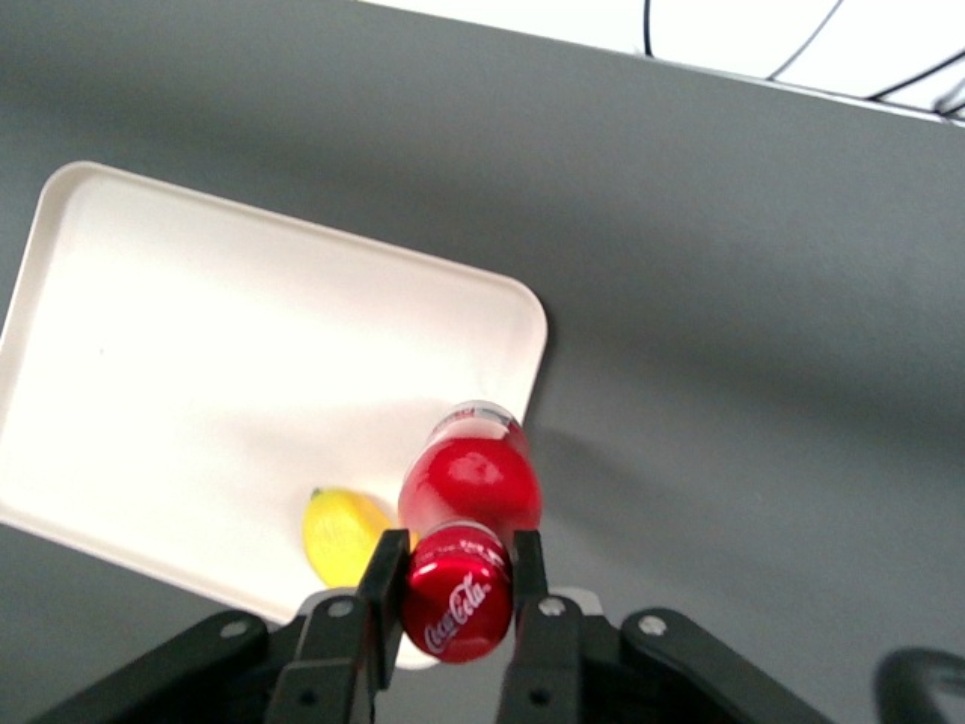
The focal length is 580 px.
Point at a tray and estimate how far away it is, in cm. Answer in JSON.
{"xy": [196, 362], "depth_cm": 40.9}
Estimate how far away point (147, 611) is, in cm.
41.0
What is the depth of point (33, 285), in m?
0.421
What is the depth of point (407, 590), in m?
0.132
